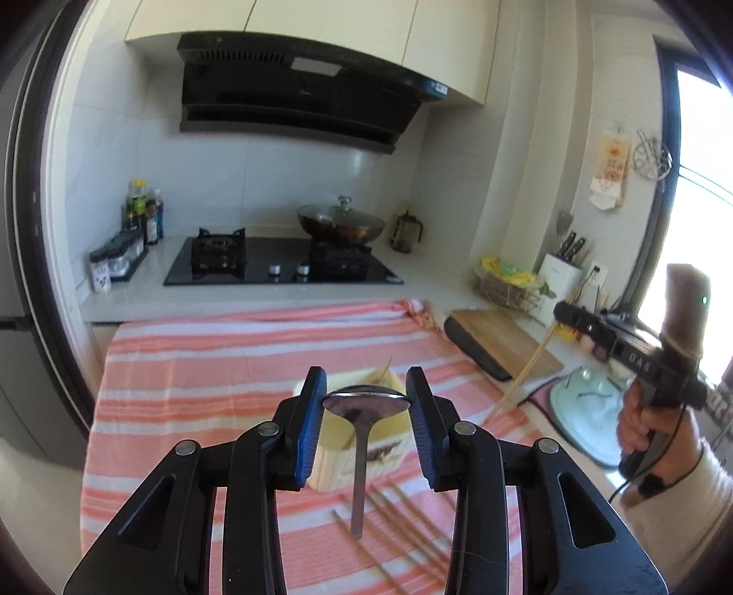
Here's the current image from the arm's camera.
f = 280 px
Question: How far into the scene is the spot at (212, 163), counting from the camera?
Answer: approx. 91.2 centimeters

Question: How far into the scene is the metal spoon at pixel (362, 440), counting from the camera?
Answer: approx. 10.7 centimeters

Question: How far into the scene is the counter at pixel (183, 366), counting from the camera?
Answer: approx. 48.1 centimeters

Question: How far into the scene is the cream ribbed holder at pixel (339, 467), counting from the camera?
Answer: approx. 31.1 centimeters

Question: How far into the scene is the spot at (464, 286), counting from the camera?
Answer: approx. 106.7 centimeters

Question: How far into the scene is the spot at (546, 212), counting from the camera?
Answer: approx. 85.7 centimeters

